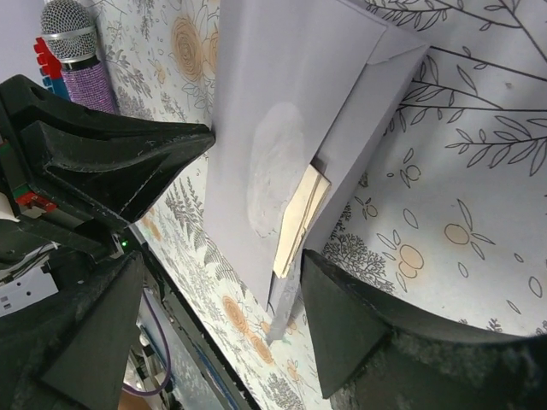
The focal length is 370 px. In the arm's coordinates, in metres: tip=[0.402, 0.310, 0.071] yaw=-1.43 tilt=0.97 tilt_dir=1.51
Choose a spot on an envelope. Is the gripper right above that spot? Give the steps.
Envelope: at (314, 59)
Where the gripper would land: (326, 199)
Error right in the picture ≈ -0.022 m
Error up in the picture ≈ 0.059 m
Picture right, in the arm's axes = (cos(yaw), sin(yaw)) = (cos(-1.43), sin(-1.43)) = (0.140, -0.990)
Picture up, in the arm's axes = (-sin(yaw), cos(yaw)) = (0.990, 0.140)
Move = error right × picture right + error up × picture up = -0.022 × (0.140, -0.990) + 0.059 × (0.990, 0.140) = (0.055, 0.030) m
Goal = tip + move = (0.402, 0.310) + (0.055, 0.030) = (0.457, 0.340) m
Distance to move = √(0.055² + 0.030²) = 0.063 m
Lined up (within 0.02 m)? 0.063 ≥ 0.02, so no
